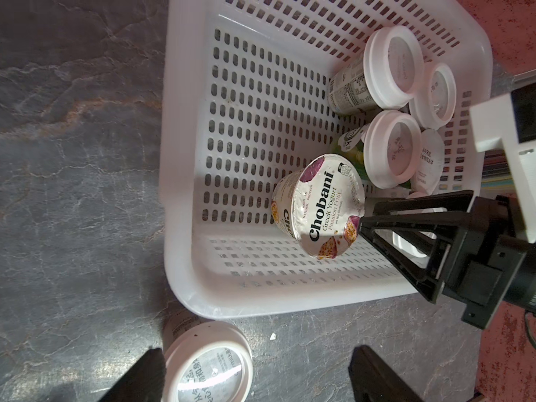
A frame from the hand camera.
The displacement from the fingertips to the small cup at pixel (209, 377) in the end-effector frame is four centimetres to the left, ten centimetres down and five centimetres forward.
